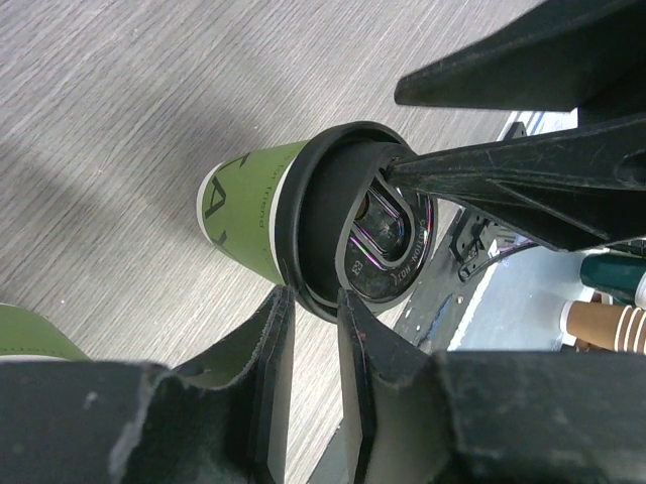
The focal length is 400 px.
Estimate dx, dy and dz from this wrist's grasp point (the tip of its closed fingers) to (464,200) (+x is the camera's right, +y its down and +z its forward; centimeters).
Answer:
(5.9, -3.6, 0.7)

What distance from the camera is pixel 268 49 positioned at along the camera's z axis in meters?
0.251

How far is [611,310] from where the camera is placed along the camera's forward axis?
2.215ft

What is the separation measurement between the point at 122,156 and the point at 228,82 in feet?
0.253

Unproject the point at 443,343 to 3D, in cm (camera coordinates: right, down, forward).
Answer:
(13.6, 11.3, 45.0)

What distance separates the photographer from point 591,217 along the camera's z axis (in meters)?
0.136

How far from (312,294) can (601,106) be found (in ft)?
0.436

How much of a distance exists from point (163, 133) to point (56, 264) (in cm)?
8.6

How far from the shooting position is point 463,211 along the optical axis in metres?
0.443

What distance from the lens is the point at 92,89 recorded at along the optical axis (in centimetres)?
19.0

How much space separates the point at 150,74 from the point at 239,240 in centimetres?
10.7

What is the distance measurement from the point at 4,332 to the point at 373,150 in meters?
0.142

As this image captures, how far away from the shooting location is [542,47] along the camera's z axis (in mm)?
128

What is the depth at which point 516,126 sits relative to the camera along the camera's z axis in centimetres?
47.9

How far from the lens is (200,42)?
0.221m

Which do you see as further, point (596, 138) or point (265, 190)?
point (265, 190)

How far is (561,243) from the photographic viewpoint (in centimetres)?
15.4

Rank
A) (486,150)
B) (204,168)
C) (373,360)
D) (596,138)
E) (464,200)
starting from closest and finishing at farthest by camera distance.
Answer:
(373,360) < (596,138) < (486,150) < (464,200) < (204,168)

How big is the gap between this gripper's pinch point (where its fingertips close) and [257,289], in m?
0.131

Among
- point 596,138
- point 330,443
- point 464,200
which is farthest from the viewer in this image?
point 330,443

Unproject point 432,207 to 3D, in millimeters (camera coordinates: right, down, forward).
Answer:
(50, -17, 182)

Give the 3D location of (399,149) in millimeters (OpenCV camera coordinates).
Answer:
(30, -38, 158)

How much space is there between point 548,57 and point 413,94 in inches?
1.90

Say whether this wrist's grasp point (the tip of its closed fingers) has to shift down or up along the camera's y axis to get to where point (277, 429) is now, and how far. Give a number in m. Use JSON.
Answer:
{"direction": "down", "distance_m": 0.027}

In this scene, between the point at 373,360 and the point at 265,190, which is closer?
the point at 373,360

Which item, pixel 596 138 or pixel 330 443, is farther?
pixel 330 443

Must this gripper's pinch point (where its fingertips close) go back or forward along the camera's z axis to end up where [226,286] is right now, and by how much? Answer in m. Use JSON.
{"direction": "forward", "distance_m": 0.107}
